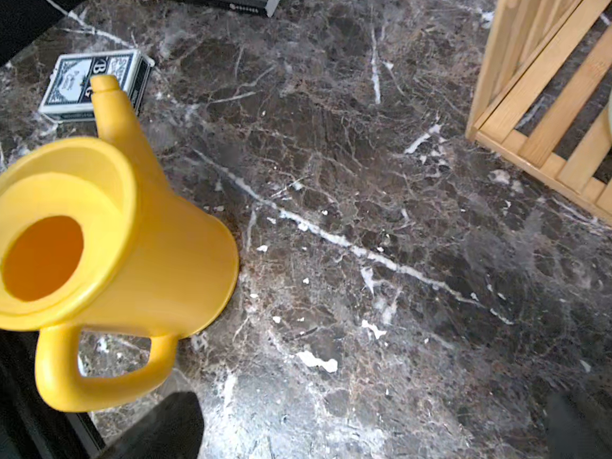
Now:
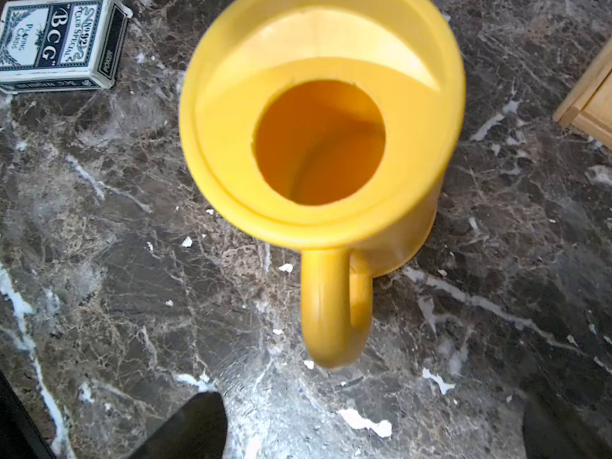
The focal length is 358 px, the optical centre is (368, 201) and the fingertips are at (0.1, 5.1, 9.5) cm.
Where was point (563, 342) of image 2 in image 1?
[467, 298]
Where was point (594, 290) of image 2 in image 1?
[492, 260]
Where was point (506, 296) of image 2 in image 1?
[427, 265]
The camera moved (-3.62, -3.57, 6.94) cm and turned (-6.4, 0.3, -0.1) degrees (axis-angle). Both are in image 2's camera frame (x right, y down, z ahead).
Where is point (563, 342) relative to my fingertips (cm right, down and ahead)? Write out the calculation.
Same point in image 1: (467, 298)
Lens distortion: small
With the camera's turn undone = (467, 298) rotated by (6.4, -0.3, 0.1) degrees = (463, 256)
Disparity in x = 463 - 563 = -100 px
Pixels from centre = 463 - 368 = 95 px
Depth = (focal length × move right - pixels from centre × move ahead) / disparity = (358 × (-3.62) - 95 × 6.94) / (-100) = (-1295.96 - 659.3) / (-100) = -1955.26 / (-100) = 19.6 cm
Right of the camera ≈ 10.7 cm
Down from the camera ≈ 7.2 cm
From the fingertips = (right, down, depth) - fingertips = (10.7, 7.2, 19.6) - (0.1, 5.1, 9.5) = (10.6, 2.1, 10.1) cm
Between the fingers? no
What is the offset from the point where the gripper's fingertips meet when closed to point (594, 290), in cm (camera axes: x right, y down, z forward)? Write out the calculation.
Same point in image 1: (492, 260)
Lens distortion: small
With the camera's turn undone = (492, 260) rotated by (6.4, -0.3, 0.1) degrees = (488, 220)
Disparity in x = 488 - 594 = -106 px
Pixels from centre = 488 - 368 = 120 px
Depth = (focal length × move right - pixels from centre × move ahead) / disparity = (358 × (-3.62) - 120 × 6.94) / (-106) = (-1295.96 - 832.8) / (-106) = -2128.76 / (-106) = 20.1 cm
Right of the camera ≈ 12.7 cm
Down from the camera ≈ 4.6 cm
From the fingertips = (right, down, depth) - fingertips = (12.7, 4.6, 20.1) - (0.1, 5.1, 9.5) = (12.6, -0.5, 10.6) cm
Between the fingers? no
